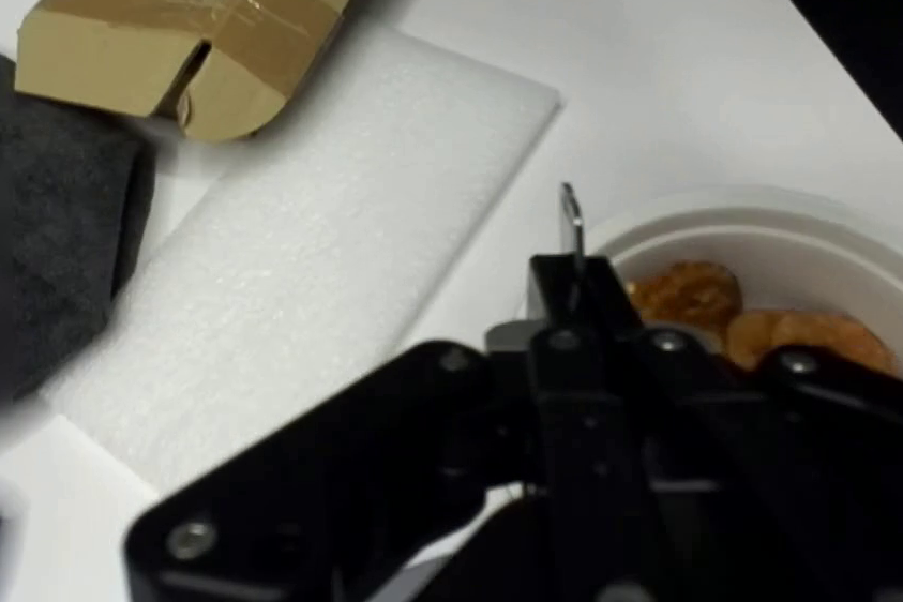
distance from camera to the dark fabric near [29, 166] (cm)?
Approx. 34 cm

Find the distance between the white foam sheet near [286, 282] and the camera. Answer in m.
Approx. 0.33 m

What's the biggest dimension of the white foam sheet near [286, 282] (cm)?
Approx. 23 cm

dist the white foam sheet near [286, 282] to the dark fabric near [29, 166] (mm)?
Approx. 122 mm

